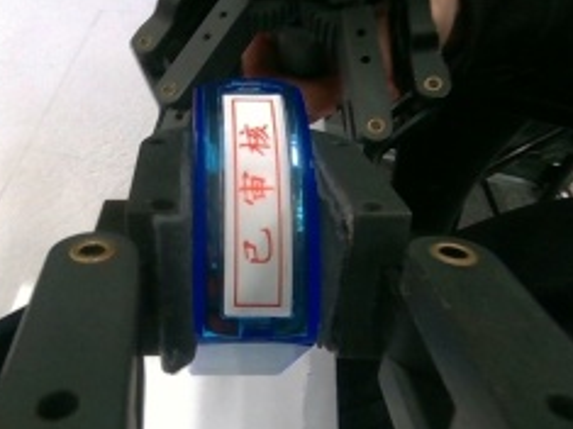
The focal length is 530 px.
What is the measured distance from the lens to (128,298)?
6.6 centimetres

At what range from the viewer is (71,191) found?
0.30 meters

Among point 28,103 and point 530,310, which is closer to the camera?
point 530,310

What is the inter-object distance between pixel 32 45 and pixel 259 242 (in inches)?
14.86

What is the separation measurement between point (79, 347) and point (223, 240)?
4.2cm

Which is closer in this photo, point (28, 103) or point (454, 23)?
point (454, 23)

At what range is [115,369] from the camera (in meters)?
0.06

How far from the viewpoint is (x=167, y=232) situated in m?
0.08

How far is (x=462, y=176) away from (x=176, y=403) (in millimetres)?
310

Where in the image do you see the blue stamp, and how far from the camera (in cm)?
(257, 225), 9.7 cm

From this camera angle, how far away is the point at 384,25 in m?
0.19

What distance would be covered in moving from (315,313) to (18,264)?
0.22 m

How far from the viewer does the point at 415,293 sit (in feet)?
0.26

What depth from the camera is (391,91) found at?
0.19 m

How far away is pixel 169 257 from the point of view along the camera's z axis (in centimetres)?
8.4

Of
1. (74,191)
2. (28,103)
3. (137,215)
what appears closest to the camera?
(137,215)

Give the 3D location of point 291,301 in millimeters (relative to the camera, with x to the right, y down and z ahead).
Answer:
(0, 16, 97)

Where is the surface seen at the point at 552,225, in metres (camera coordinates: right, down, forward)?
(0.167, 0.007, 0.366)
